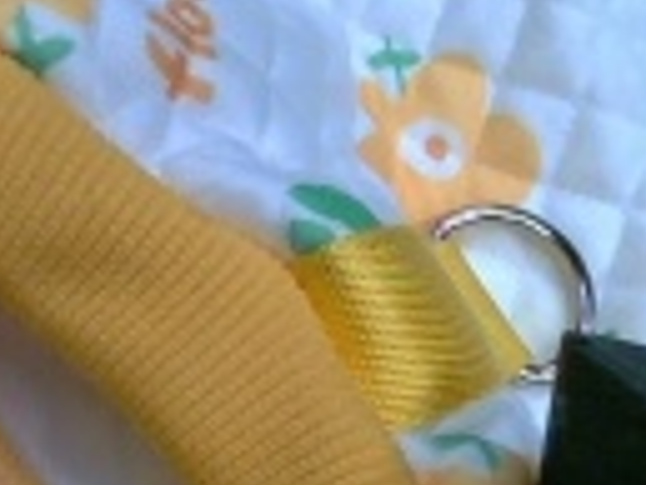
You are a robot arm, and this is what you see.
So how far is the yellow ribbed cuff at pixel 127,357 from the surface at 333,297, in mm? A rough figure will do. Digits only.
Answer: 23
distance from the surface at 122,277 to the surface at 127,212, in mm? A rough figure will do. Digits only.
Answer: 6
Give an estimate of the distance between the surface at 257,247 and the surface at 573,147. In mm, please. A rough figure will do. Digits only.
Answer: 71
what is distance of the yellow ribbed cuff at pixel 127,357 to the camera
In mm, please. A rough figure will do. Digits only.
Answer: 95
